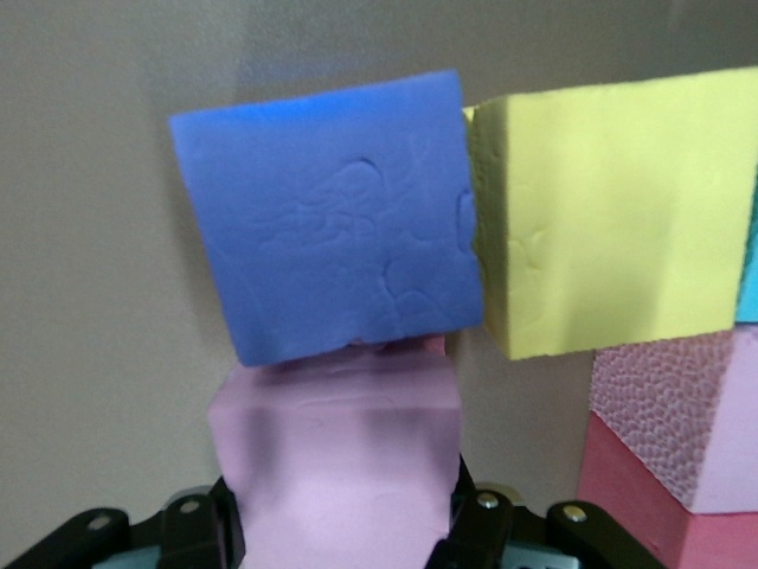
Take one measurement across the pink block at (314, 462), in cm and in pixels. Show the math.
Actual size ≈ 5.9 cm
Endpoints: (222, 471), (459, 450)
Apparent size = √((459 - 222)² + (471 - 450)²) = 238 px
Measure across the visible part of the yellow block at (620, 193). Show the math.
Actual size ≈ 6.1 cm
Endpoints: (608, 85), (637, 342)
Apparent size = √((637 - 608)² + (342 - 85)²) = 259 px
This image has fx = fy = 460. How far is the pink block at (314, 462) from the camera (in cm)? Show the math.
Distance from the camera = focal length × actual size / apparent size = 460 × 5.9 / 238 = 11.4 cm
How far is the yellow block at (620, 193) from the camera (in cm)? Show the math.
Distance from the camera = focal length × actual size / apparent size = 460 × 6.1 / 259 = 10.8 cm
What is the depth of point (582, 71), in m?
0.150
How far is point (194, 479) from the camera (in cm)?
18.8
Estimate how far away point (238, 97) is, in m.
0.144
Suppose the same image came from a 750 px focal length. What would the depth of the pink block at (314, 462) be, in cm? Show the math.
Distance from the camera = focal length × actual size / apparent size = 750 × 5.9 / 238 = 18.6 cm
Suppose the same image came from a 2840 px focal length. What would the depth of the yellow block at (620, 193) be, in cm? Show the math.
Distance from the camera = focal length × actual size / apparent size = 2840 × 6.1 / 259 = 66.9 cm
